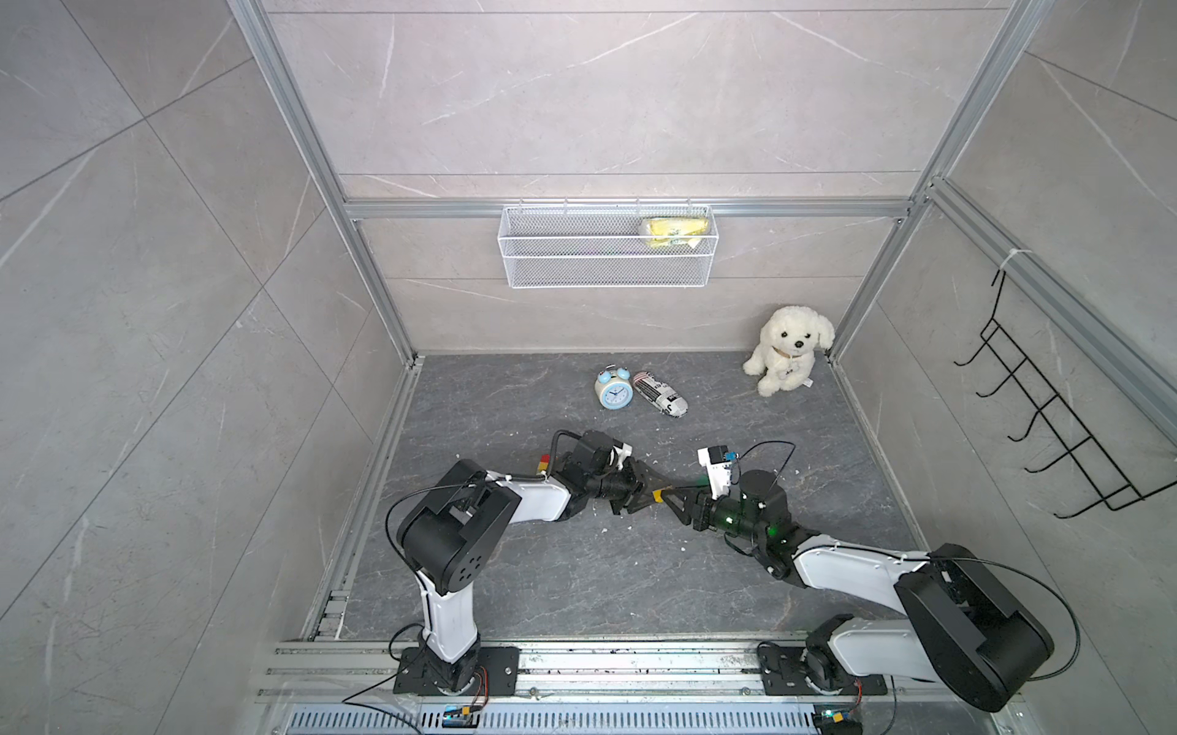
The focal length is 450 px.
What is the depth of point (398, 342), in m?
1.209
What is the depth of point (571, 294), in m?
1.121
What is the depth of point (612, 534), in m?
0.908
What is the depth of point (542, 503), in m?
0.643
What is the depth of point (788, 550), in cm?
64.7
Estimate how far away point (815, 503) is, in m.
0.952
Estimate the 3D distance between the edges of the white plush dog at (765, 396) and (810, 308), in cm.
23.8
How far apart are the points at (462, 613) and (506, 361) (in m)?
0.729
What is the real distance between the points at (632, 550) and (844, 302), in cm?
82.5
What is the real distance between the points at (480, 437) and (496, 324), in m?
0.314
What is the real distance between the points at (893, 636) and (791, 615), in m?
0.296
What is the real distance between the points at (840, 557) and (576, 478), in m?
0.402
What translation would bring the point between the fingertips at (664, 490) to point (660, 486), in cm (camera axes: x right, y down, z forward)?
-1.4, -1.7, -4.1
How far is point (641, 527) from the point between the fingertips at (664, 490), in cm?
9.9
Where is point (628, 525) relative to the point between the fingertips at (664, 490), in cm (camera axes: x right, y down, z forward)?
-7.0, 7.9, 3.6
